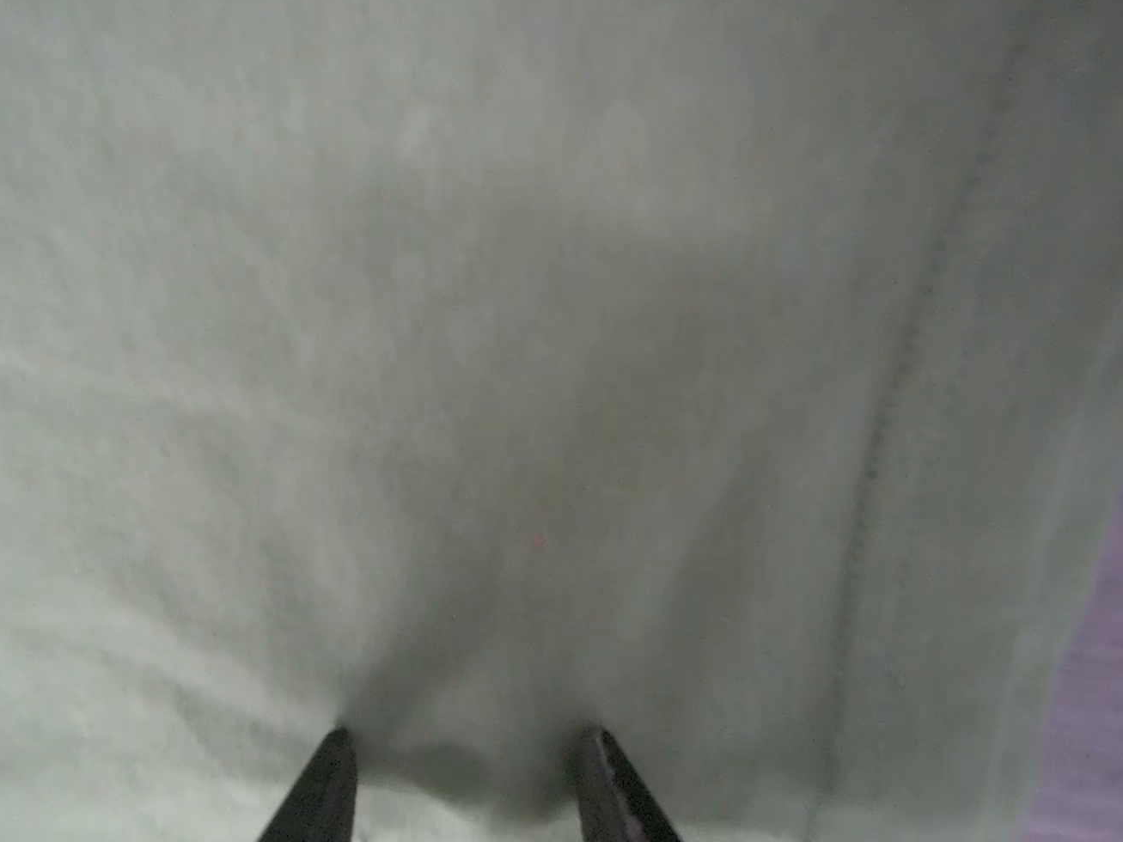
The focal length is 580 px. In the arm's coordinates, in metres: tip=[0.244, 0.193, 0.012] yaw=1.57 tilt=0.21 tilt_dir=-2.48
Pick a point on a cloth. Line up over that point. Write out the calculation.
Cloth: at (475, 331)
Spot straight below the gripper: (474, 739)
Error right in the image ~ 0.000 m
Error up in the image ~ 0.064 m
Image right, in the arm's axes = (cos(yaw), sin(yaw)) = (cos(1.57), sin(1.57)) = (0.001, 1.000)
Image up, in the arm's axes = (-sin(yaw), cos(yaw)) = (-1.000, 0.001)
Move = error right * image right + error up * image up = 0.000 * (0.001, 1.000) + 0.064 * (-1.000, 0.001) = (-0.064, 0.000) m
Target = tip + move = (0.244, 0.193) + (-0.064, 0.000) = (0.180, 0.193) m
Length of the move = sqrt((-0.064)**2 + 0.000**2) = 0.064 m
Already lined up (within 0.02 m)? 0.064 >= 0.02, so no
